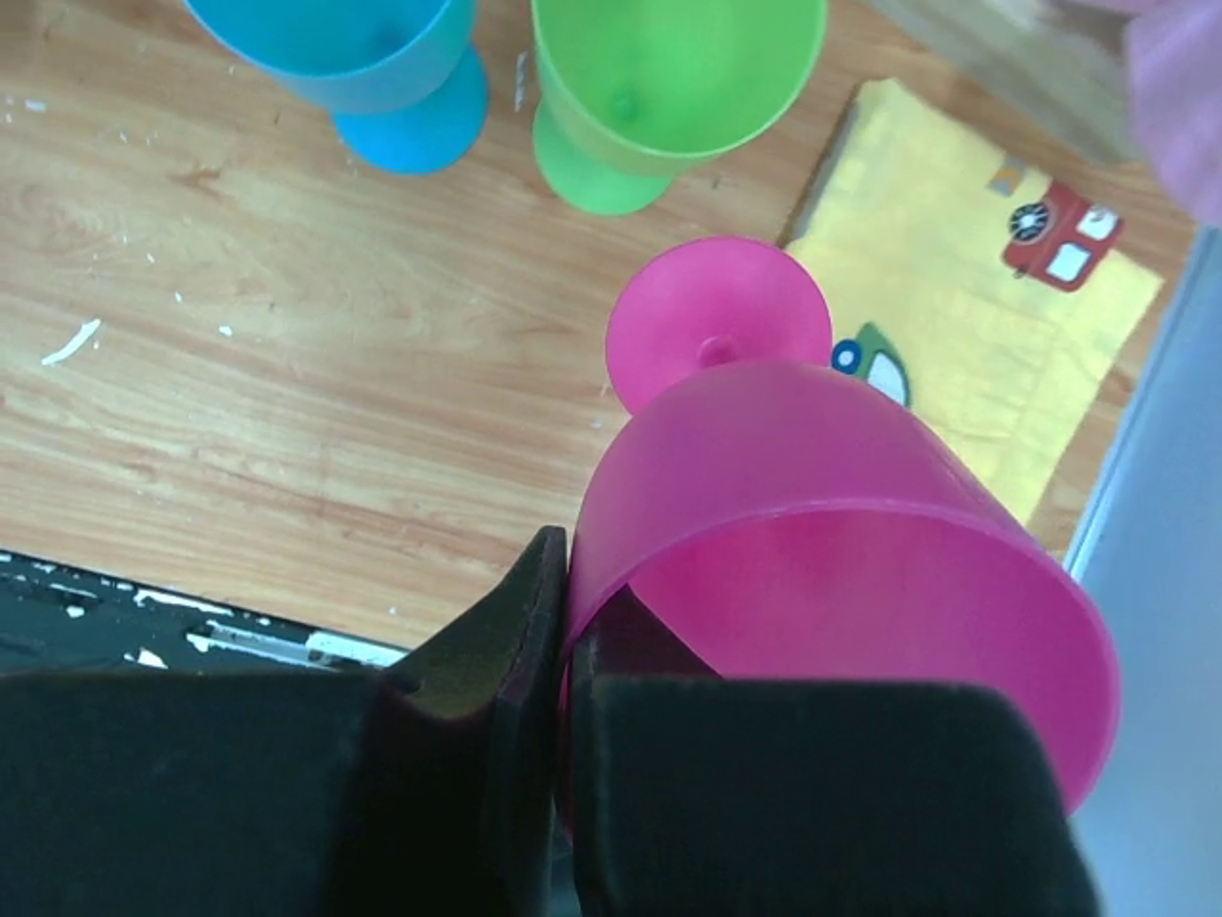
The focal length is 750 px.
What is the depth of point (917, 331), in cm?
38.7
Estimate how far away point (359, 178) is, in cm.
35.6
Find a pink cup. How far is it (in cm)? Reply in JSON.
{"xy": [718, 497], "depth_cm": 9.9}
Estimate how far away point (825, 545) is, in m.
0.169
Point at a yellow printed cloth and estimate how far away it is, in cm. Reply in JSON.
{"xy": [982, 295], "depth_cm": 39.0}
